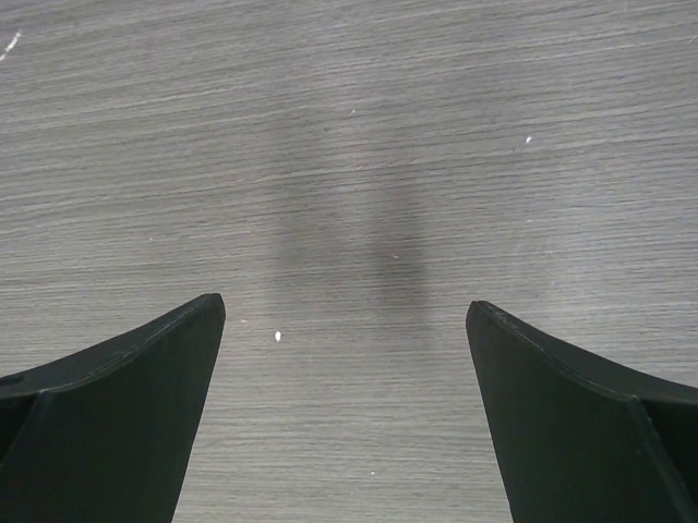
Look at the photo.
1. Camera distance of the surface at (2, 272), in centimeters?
27.2 cm.
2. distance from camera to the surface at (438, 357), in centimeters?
23.5 cm.
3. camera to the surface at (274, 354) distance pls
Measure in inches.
9.8 in.
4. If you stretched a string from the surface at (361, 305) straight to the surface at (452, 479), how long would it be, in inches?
4.4 in.
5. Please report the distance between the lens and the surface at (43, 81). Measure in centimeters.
25.6 cm.
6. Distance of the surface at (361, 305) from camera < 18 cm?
No.
